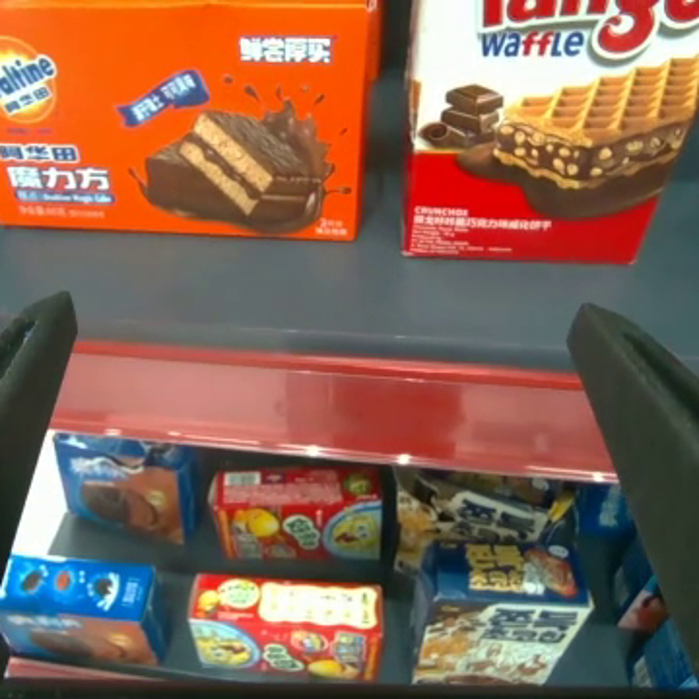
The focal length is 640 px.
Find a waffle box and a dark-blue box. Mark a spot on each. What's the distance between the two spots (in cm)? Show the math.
Waffle box: at (558, 86), depth ≈ 22.0 cm
Dark-blue box: at (80, 610), depth ≈ 50.4 cm
Gap in the image plane ≈ 38.8 cm
Depth gap = 50.4 - 22.0 = 28.4 cm
Straight-line distance = √(gap in the image plane² + depth gap²) = √(38.8² + 28.4²) = 48.1 cm
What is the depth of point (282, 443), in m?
0.26
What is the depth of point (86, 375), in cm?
25.8
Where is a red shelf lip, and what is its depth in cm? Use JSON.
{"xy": [424, 414], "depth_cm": 24.0}
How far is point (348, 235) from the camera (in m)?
0.28
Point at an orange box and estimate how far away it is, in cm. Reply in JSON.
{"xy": [162, 115], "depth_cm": 25.6}
